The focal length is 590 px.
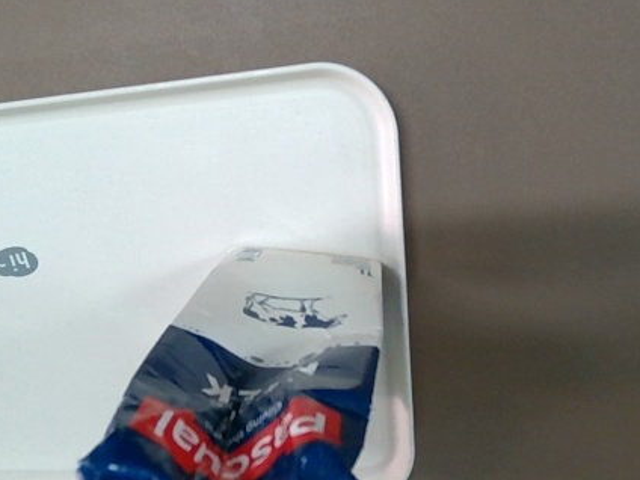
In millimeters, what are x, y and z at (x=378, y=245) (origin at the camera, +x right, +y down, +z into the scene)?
(27, 3, 275)

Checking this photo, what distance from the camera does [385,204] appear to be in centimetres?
27.1

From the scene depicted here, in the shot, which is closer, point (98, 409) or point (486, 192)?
point (486, 192)

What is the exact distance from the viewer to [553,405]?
28.8 cm

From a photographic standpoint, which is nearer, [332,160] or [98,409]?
[332,160]

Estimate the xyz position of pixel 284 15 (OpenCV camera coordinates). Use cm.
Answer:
(-1.6, -10.0, 26.7)

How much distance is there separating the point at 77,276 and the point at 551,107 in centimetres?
24.2

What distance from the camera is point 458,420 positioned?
0.29m

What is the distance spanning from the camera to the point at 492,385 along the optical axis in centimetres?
28.9

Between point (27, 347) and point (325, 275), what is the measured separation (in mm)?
182

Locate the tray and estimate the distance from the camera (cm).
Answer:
(70,366), 30.8 cm

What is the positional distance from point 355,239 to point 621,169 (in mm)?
120

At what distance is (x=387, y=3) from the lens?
26.3cm

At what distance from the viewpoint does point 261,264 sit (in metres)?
0.25

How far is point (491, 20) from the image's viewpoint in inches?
10.24

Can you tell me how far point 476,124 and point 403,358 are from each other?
11.3 centimetres

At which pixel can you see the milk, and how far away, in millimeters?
[236, 418], 131 millimeters

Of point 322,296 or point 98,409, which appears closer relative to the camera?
point 322,296

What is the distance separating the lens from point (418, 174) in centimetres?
27.4
